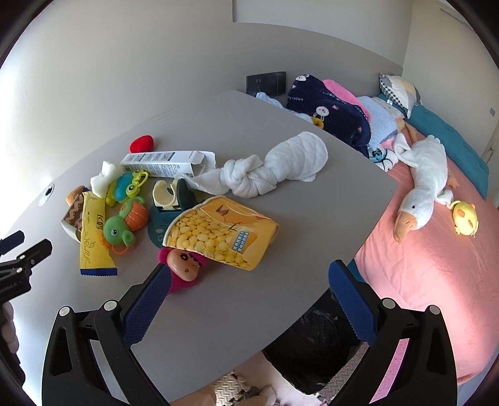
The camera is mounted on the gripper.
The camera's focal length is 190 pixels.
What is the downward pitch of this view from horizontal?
approx. 52°

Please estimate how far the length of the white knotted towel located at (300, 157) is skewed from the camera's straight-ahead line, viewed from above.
approx. 62°

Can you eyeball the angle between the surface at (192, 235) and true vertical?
approx. 76°

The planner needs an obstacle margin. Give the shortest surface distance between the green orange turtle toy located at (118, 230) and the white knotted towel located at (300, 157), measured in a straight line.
approx. 2 inches

